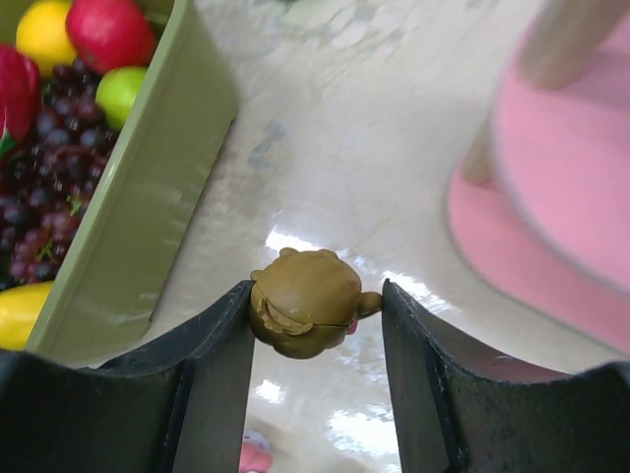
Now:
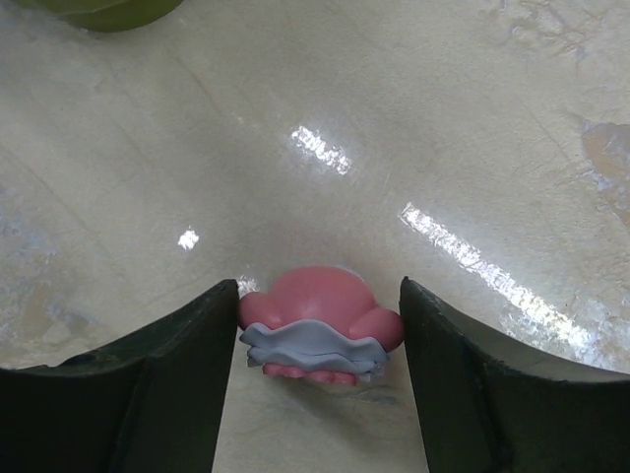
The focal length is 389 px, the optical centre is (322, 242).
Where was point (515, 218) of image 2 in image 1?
[316, 386]
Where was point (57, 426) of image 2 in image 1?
on the gripper
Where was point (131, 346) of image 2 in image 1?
on the gripper
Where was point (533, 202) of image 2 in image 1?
[321, 377]
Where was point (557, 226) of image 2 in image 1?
[334, 384]
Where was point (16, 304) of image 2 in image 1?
out of view
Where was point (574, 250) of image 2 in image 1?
[344, 393]
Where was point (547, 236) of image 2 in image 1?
[332, 390]
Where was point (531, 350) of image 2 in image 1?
on the gripper
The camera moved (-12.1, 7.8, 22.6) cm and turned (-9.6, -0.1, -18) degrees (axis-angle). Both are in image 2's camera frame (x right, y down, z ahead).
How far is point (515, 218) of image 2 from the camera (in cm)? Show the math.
Same point in image 1: (316, 386)
Lens distortion: small
Corrected for the turn = (316, 386) rotated by (9.6, 0.1, 18) degrees = (285, 308)
Parallax in x = 285 - 515 = -230 px
Pixels from centre = 285 - 322 = -37 px
Depth = (focal length · move right - pixels from centre · move ahead) / parallax = (389 · (-12.1) - (-37) · 22.6) / (-230) = (-4706.9 - (-836.2)) / (-230) = -3870.7 / (-230) = 16.8 cm
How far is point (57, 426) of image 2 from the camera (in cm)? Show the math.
Same point in image 1: it moves with the camera, so can't triangulate
Estimated depth ≈ 5.2 cm
